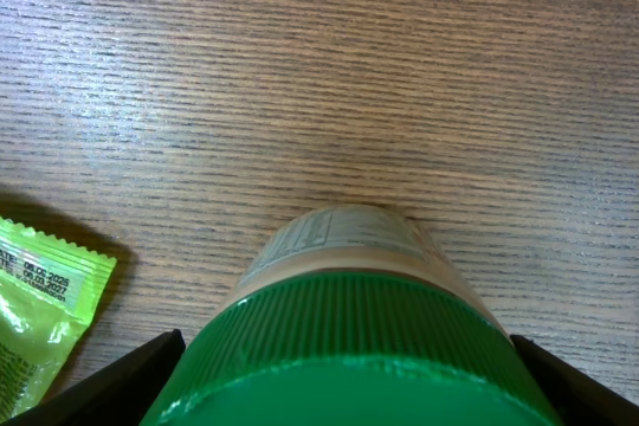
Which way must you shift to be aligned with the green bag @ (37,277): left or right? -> Left
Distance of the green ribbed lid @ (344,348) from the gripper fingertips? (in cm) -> 5.1 cm
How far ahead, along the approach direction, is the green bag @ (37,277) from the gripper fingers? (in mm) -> 27 mm
